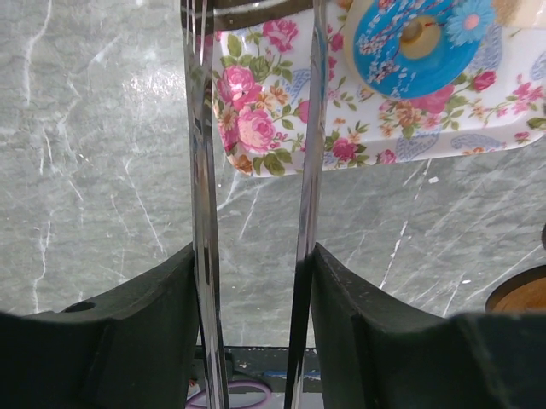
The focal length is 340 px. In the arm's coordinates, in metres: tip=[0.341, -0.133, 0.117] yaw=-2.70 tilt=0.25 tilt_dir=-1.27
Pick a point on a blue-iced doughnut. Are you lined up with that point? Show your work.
Blue-iced doughnut: pixel (386, 63)
Going straight down, the gripper lands at: (260, 143)
Gap right in the image ≈ 0.064 m
Gap up in the image ≈ 0.061 m
Image right, in the arm's axes = (cos(yaw), sin(yaw)) = (cos(-2.70), sin(-2.70)) = (-0.904, -0.427)
Image up, in the arm's axes = (-sin(yaw), cos(yaw)) = (0.427, -0.904)
Move = gap right · image right + gap up · image up = 0.064 · (-0.904, -0.427) + 0.061 · (0.427, -0.904) = (-0.032, -0.082) m
New position = tip + move = (0.341, -0.133) + (-0.032, -0.082) = (0.309, -0.215) m
Length of the move = √((-0.032)² + (-0.082)²) = 0.088 m
Lined up (within 0.02 m)? 0.088 ≥ 0.02, so no
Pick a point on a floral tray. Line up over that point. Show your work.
Floral tray: pixel (490, 111)
Going straight down, the gripper lands at: (260, 143)
Gap right in the image ≈ 0.152 m
Gap up in the image ≈ 0.024 m
Image right, in the arm's axes = (cos(yaw), sin(yaw)) = (cos(-2.70), sin(-2.70)) = (-0.904, -0.427)
Image up, in the arm's axes = (-sin(yaw), cos(yaw)) = (0.427, -0.904)
Move = gap right · image right + gap up · image up = 0.152 · (-0.904, -0.427) + 0.024 · (0.427, -0.904) = (-0.127, -0.087) m
New position = tip + move = (0.341, -0.133) + (-0.127, -0.087) = (0.214, -0.220) m
Length of the move = √((-0.127)² + (-0.087)²) = 0.154 m
Lined up before the move (within 0.02 m)? 0.154 ≥ 0.02, so no
